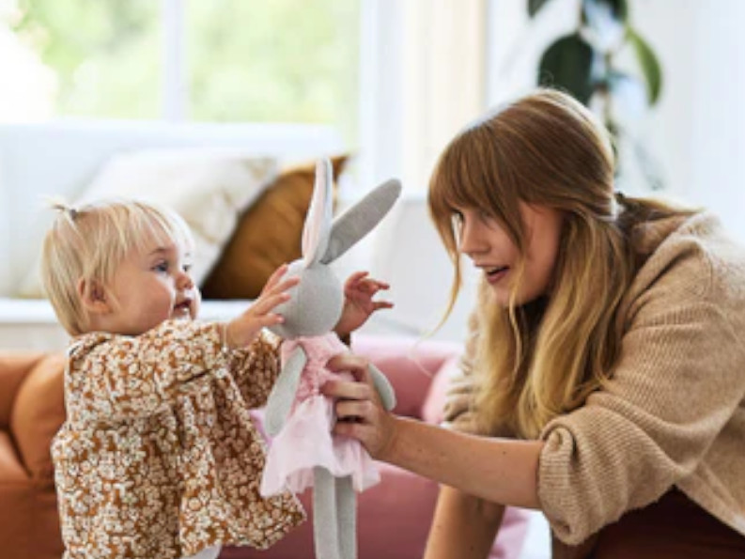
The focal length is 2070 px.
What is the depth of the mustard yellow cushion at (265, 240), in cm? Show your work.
Opposite edges: (308, 165), (232, 300)
True size ≈ 22.9 cm
Size in pixels = √((308 - 232)² + (300 - 165)²) = 155 px
Distance from the camera = focal length × true size / size in pixels = 2070 × 22.9 / 155 = 305.8 cm
